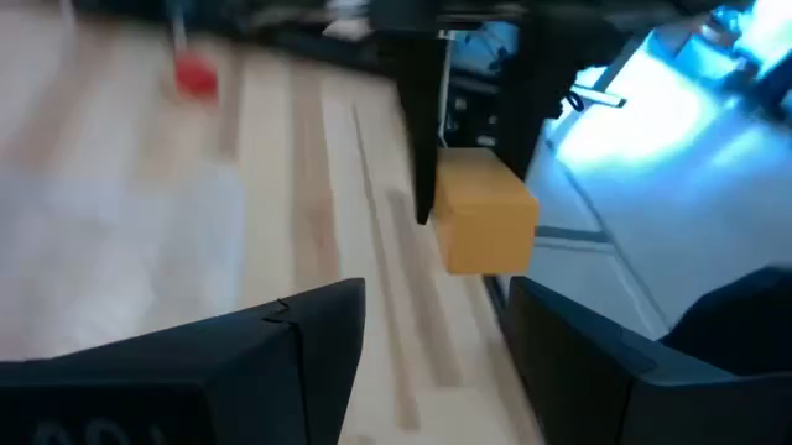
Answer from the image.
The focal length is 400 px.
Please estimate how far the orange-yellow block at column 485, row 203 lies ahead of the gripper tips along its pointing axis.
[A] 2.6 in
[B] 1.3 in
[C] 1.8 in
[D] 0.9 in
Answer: [B] 1.3 in
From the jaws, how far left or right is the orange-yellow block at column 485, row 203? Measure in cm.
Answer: right: 1.9 cm
